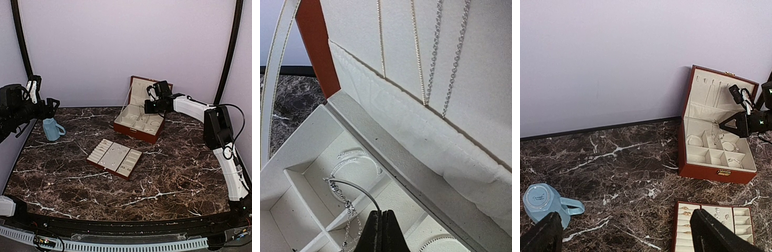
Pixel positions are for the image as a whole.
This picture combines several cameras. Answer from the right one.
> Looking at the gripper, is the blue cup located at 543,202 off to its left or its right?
Left
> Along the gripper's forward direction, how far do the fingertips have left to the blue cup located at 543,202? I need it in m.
Around 0.134 metres
